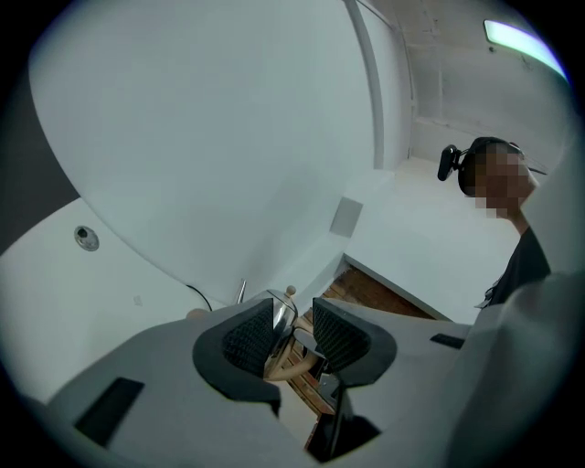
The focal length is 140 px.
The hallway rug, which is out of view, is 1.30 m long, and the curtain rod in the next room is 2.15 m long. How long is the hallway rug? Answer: 1.30 m long
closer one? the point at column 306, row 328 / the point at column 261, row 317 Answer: the point at column 261, row 317
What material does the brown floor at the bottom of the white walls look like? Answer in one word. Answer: Wood
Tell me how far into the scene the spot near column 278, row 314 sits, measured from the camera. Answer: 27 cm
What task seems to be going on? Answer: The gripper seems to be holding or reaching for a shiny metal object with a pale, curved handle-like part.
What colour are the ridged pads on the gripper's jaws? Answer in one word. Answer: Black
